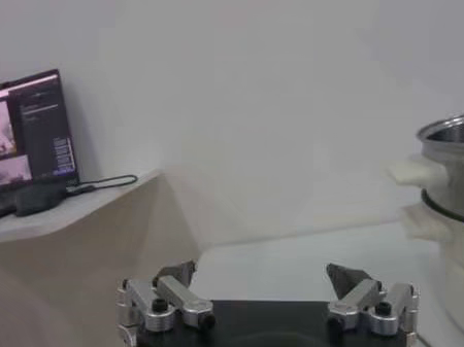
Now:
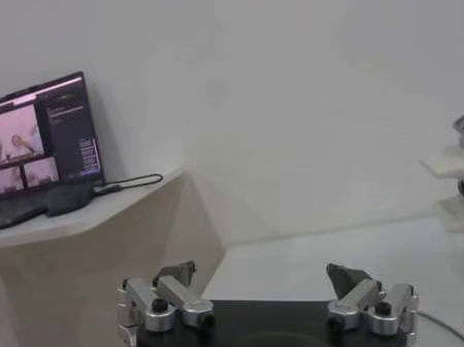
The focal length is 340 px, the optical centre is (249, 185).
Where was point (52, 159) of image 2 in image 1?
[24, 157]
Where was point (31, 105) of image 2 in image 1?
[3, 102]
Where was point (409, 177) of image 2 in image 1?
[382, 183]
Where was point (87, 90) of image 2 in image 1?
[62, 88]
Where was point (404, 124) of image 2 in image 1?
[377, 131]
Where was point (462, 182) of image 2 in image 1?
[424, 190]
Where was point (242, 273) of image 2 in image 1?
[216, 275]
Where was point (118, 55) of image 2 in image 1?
[95, 53]
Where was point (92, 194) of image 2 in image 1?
[64, 194]
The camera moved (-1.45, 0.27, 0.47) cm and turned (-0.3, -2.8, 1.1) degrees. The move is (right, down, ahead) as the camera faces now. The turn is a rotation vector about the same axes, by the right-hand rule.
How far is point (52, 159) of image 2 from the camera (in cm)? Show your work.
In image 1: (24, 157)
Lens distortion: small
Without the rotation = (24, 157) rotated by (0.3, 2.8, -1.1) degrees = (47, 160)
Shift in x = 47 − 52 = -5 px, too small to triangulate
Depth ≈ 79.2 cm
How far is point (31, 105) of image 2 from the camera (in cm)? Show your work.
In image 1: (3, 102)
Lens distortion: small
Without the rotation = (3, 102) rotated by (0.3, 2.8, -1.1) degrees = (26, 107)
Shift in x = 26 − 31 = -5 px, too small to triangulate
Depth ≈ 78.7 cm
